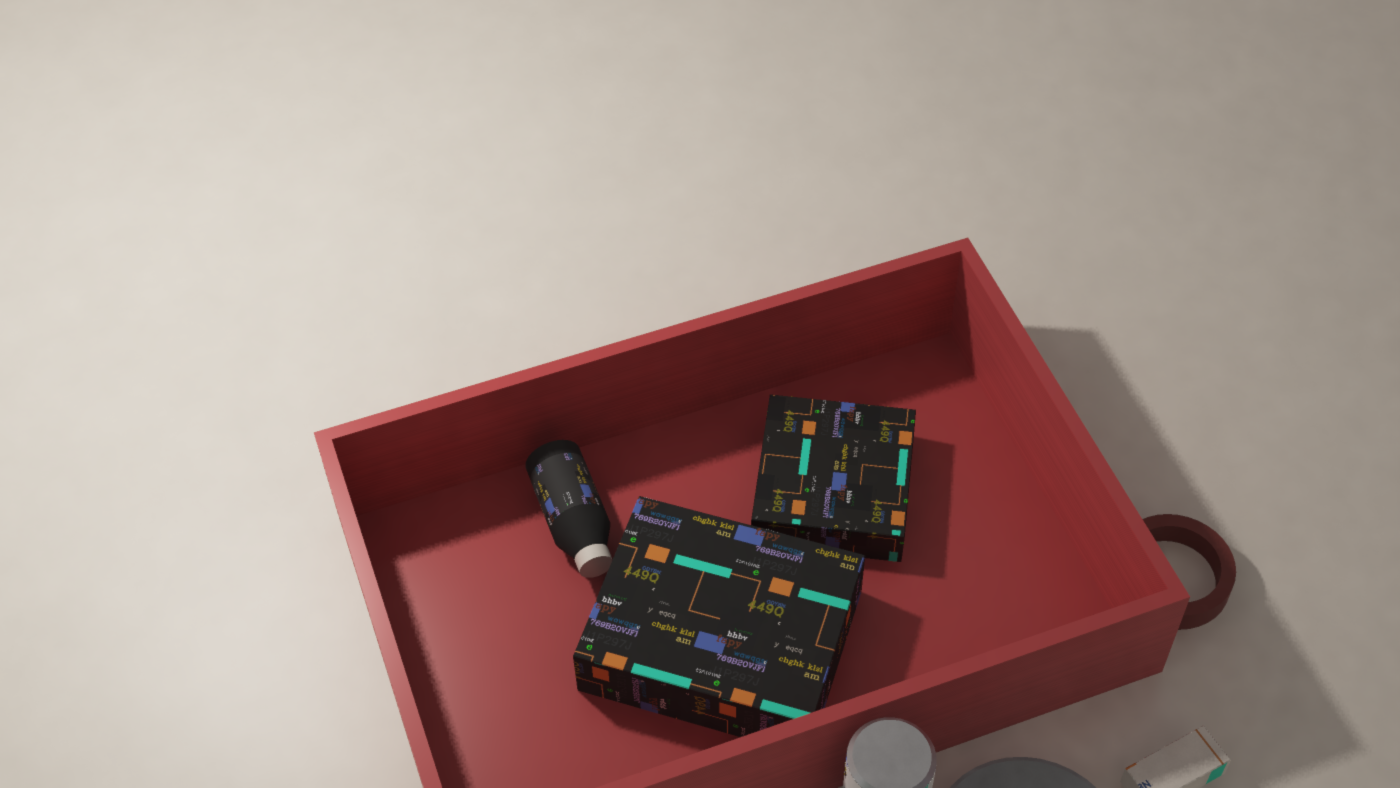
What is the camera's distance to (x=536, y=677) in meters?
1.57

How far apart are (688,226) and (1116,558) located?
0.56 m

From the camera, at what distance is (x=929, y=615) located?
63.06 inches

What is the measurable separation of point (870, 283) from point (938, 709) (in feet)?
1.33

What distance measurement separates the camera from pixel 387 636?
4.797 ft

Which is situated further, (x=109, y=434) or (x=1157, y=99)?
(x=1157, y=99)

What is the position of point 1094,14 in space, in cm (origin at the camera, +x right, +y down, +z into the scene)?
(42.6, -41.0, 205.3)

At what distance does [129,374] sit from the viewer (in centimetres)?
177.2

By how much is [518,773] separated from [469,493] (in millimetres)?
277

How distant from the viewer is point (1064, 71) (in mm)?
2000

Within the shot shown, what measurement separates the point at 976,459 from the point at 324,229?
0.68 metres

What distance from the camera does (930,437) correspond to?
1.71 meters

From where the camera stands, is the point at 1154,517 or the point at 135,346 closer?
the point at 1154,517

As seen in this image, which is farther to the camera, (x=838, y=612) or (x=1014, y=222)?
(x=1014, y=222)

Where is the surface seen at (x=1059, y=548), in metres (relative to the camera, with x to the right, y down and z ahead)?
(0.310, 0.133, 1.640)

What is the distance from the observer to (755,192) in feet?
6.24

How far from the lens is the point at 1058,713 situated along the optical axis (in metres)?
1.55
